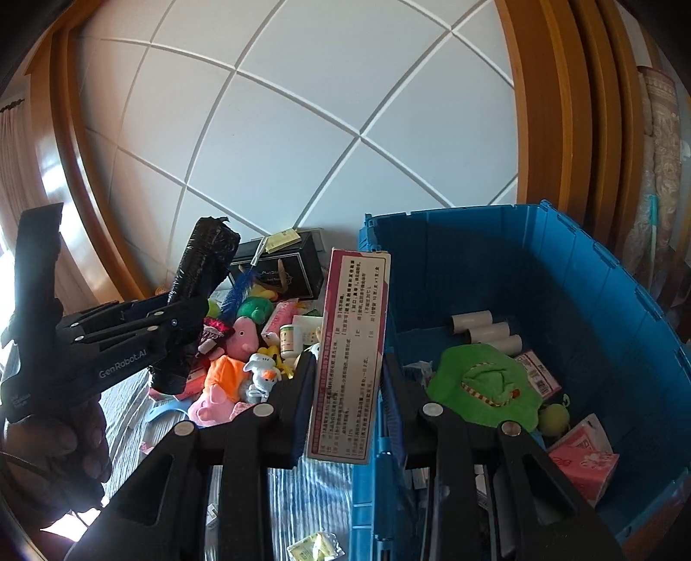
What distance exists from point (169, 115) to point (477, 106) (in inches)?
34.95

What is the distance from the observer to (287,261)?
27.77 inches

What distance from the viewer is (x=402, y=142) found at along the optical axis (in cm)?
59.4

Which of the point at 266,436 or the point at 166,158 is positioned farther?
the point at 166,158

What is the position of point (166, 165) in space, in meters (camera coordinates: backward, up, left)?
(-0.671, 0.429, 0.613)

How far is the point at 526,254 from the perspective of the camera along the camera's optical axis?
0.449 m

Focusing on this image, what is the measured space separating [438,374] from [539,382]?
215mm

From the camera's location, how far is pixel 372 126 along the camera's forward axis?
1.915 feet

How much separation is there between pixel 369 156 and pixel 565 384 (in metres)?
0.718

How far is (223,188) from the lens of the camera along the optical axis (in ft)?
2.438

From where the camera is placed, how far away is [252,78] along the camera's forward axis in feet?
1.676

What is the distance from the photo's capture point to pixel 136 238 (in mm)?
865

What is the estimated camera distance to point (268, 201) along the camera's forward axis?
2.512ft

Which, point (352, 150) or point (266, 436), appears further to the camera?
point (352, 150)

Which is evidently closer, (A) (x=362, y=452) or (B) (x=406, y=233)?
(A) (x=362, y=452)

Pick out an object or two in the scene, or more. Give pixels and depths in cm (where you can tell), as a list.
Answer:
- black roll [199,297]
- flat box [352,354]: 11.1 cm
- blue crate [605,302]

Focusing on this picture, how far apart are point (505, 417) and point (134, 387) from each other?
95.9 centimetres

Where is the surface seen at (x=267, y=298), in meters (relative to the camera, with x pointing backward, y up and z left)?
(-0.700, -0.018, 0.216)
